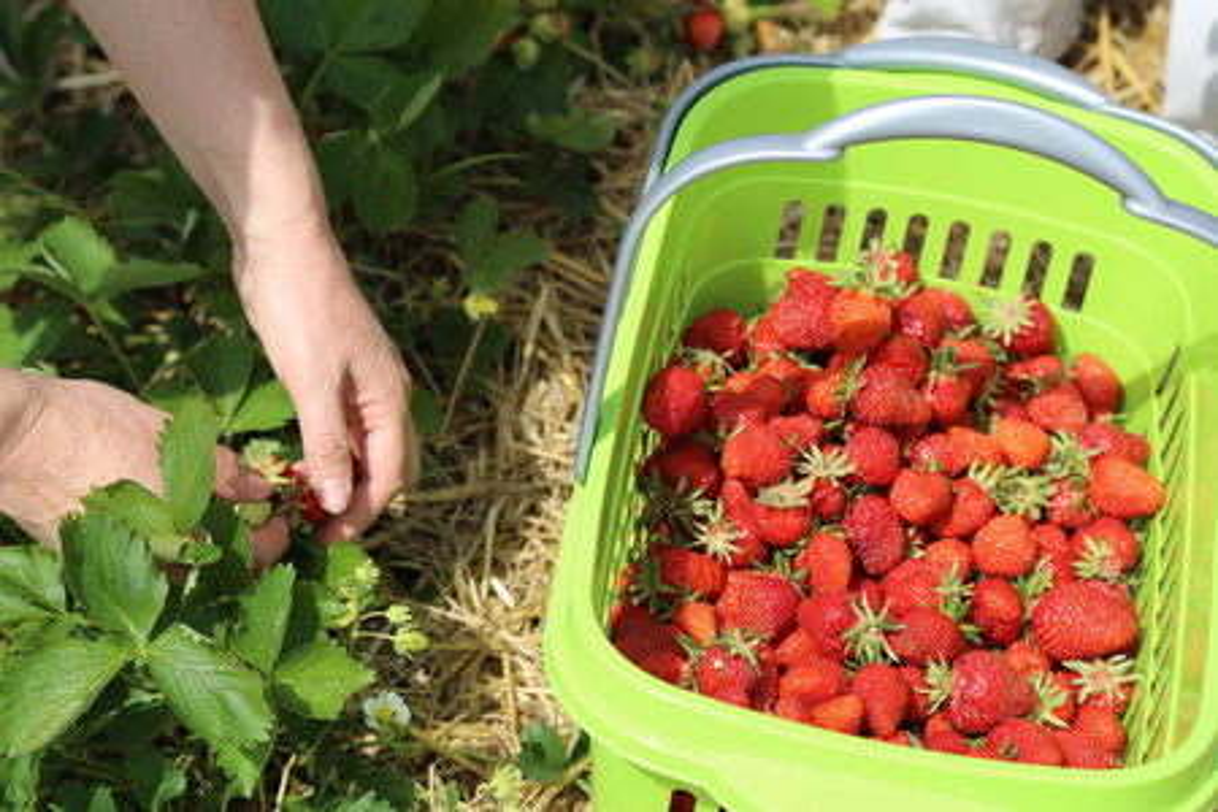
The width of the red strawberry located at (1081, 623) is 1.4 inches.
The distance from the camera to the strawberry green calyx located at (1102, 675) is 36.0 inches.
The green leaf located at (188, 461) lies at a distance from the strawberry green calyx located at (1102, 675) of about 16.7 inches.
